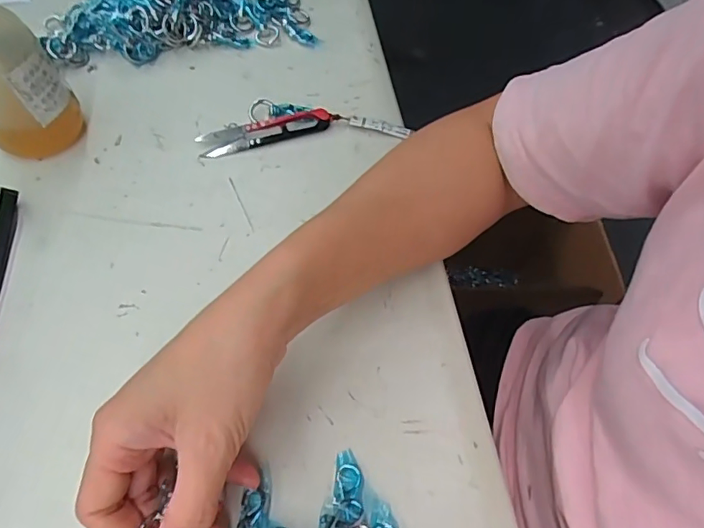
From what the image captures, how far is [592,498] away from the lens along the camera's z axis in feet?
1.035

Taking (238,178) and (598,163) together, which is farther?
(238,178)

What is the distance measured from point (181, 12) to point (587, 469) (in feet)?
1.591

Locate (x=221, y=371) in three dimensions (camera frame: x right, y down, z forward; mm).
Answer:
(-58, 47, 231)

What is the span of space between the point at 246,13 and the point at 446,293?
34.0cm

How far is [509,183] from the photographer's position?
0.348m

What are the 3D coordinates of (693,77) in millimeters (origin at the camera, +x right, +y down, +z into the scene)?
(156, -85, 239)

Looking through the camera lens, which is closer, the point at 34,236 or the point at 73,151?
the point at 34,236

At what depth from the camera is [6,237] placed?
1.186 ft

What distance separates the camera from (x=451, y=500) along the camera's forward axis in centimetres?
28.3

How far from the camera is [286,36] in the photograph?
1.609 feet

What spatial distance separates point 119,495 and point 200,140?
27.3 cm

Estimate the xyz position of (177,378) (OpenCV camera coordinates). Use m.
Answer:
(-0.077, 0.051, 0.231)

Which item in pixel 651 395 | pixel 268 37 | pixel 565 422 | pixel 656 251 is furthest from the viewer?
pixel 268 37

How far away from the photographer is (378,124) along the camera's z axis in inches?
16.80

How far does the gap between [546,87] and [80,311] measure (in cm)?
32.8

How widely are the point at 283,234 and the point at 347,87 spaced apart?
0.536 ft

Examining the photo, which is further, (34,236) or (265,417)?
(34,236)

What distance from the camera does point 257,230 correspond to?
37.5cm

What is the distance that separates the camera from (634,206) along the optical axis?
12.04 inches

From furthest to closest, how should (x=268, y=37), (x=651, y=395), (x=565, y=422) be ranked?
(x=268, y=37)
(x=565, y=422)
(x=651, y=395)

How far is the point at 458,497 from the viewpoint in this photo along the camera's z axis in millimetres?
284

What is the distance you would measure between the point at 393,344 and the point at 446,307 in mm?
43
